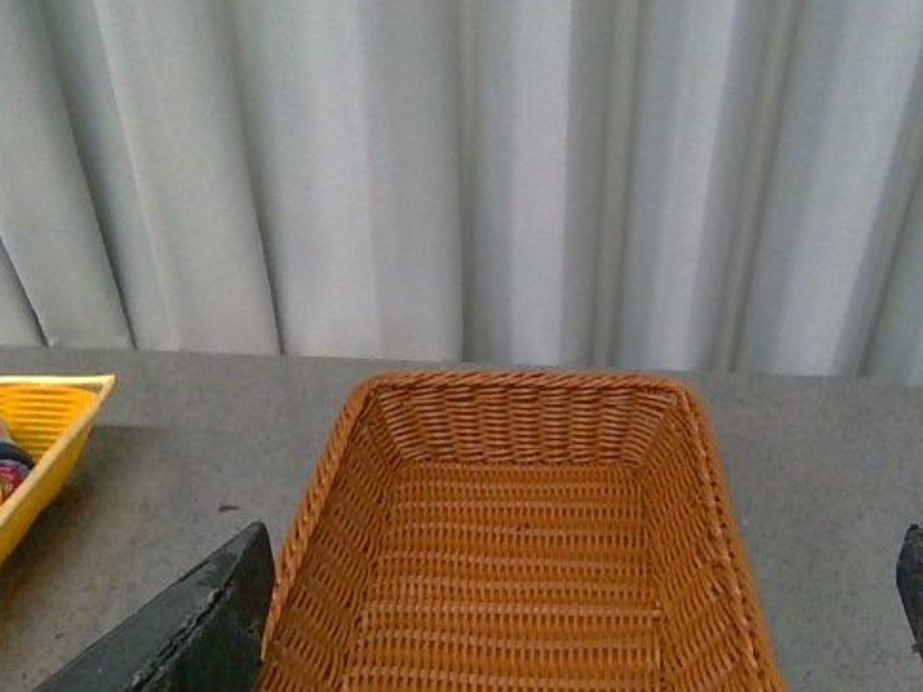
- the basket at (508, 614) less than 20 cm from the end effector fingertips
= No.
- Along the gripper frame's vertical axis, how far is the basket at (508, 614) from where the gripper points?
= Down by 26.5 cm.
